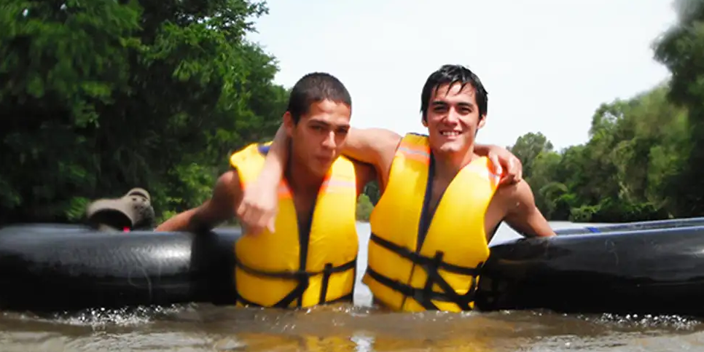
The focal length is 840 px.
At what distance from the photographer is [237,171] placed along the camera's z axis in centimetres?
411

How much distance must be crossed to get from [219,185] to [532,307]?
1.71m

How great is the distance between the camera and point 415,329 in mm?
3696

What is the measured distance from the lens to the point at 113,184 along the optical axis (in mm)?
22187

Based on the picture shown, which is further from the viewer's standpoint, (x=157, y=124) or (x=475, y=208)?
(x=157, y=124)

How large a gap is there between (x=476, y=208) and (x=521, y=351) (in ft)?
3.30

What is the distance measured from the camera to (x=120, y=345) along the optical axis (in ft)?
11.3

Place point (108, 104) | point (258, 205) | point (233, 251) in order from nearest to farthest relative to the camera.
point (258, 205) → point (233, 251) → point (108, 104)

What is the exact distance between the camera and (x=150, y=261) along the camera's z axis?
169 inches

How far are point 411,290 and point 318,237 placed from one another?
531 millimetres

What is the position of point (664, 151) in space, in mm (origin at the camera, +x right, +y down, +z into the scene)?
(12506, -962, 33765)

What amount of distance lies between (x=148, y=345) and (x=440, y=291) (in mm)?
1456

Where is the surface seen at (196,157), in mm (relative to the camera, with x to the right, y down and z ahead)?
(-4954, -579, 26883)

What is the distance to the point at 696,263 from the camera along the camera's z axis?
13.1 ft

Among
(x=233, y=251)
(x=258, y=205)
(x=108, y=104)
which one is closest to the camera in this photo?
(x=258, y=205)

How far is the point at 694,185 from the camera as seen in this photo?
23942 millimetres

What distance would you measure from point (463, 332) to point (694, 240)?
129cm

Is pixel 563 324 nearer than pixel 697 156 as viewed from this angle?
Yes

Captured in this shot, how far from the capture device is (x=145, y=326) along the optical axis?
399 centimetres

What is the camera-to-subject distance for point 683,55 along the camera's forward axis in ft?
79.1

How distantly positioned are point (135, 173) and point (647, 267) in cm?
2017

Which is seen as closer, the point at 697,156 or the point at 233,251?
the point at 233,251

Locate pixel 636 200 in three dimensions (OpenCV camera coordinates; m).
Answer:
(14.81, 1.29, 43.85)
